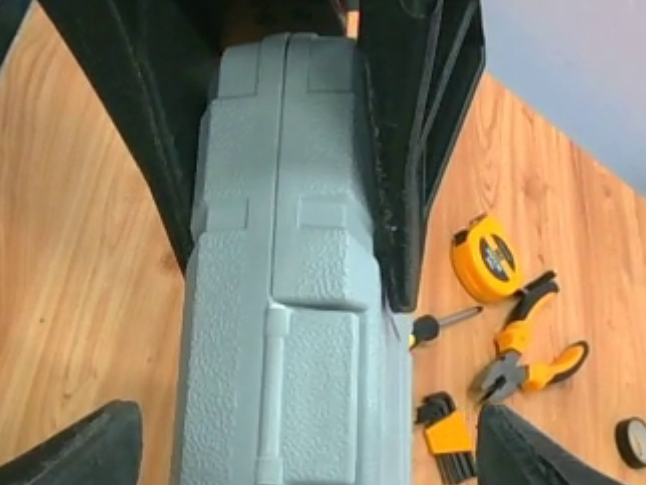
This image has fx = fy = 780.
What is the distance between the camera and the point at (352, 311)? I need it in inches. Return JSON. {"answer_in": 6.9}
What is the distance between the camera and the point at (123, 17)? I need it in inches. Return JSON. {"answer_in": 7.0}
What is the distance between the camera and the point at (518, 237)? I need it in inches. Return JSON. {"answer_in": 26.1}
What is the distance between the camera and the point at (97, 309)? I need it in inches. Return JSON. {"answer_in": 15.2}
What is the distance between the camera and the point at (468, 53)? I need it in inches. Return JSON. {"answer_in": 8.5}
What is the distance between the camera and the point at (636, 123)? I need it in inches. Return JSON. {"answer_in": 32.9}
